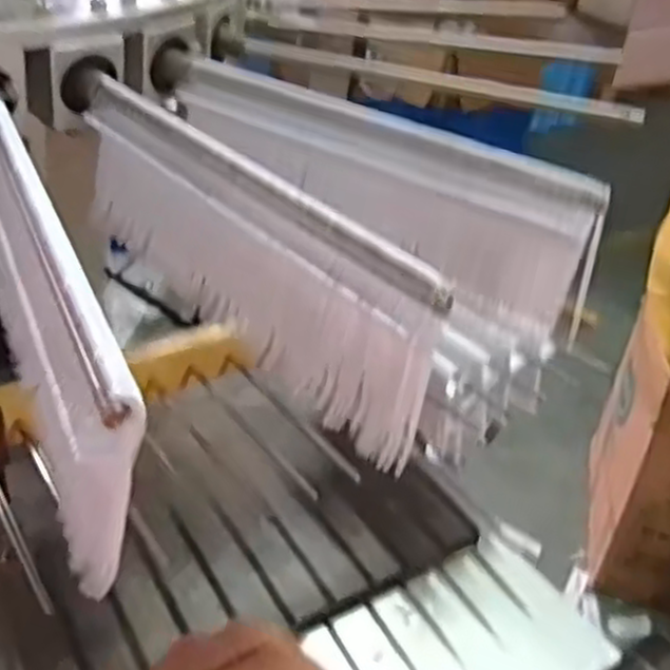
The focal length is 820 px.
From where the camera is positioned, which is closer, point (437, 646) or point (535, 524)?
point (437, 646)

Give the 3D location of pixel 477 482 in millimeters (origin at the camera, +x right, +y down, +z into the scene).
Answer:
(350, 364, 2257)

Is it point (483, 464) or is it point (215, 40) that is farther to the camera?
point (483, 464)

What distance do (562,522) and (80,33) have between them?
2.01 metres

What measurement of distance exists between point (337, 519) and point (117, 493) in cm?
38.7

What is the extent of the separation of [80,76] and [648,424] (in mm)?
1473

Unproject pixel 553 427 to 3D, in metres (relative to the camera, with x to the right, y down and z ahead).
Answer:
(0.531, 0.217, 2.210)

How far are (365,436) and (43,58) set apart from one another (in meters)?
0.23

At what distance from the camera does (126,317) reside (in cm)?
72.8

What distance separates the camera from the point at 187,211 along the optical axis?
0.34m

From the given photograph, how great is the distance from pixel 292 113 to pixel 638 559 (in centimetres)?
164.3

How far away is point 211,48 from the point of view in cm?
44.5

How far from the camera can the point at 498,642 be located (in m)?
0.57

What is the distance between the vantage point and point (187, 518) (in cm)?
55.7

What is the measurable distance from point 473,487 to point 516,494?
10.4 cm

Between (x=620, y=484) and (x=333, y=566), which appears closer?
(x=333, y=566)

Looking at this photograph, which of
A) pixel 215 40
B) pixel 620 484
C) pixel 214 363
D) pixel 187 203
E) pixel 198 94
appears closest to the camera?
pixel 187 203

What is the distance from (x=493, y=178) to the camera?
349mm

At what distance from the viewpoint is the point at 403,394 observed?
0.937ft

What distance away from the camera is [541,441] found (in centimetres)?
221.7

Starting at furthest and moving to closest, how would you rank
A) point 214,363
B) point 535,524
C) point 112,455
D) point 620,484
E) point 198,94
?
point 535,524
point 620,484
point 214,363
point 198,94
point 112,455

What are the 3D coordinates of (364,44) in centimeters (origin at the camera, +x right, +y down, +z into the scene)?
(3.4, -32.8, 90.1)

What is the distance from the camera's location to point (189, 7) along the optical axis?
16.22 inches
